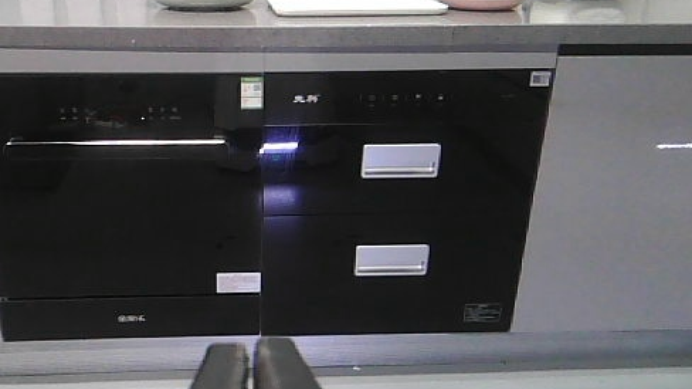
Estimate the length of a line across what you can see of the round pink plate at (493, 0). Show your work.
True span ≈ 17.9 cm
Endpoints: (440, 0), (523, 0)
Apparent span = 523 - 440 = 83 px
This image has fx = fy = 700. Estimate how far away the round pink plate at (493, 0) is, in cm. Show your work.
Distance from the camera = focal length · true span / apparent span = 700 · 17.9 / 83 = 151.0 cm
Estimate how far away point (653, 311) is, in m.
1.673
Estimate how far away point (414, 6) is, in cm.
156.3
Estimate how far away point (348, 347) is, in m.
1.677
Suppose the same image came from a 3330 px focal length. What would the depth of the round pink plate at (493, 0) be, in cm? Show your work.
Distance from the camera = focal length · true span / apparent span = 3330 · 17.9 / 83 = 718.2 cm
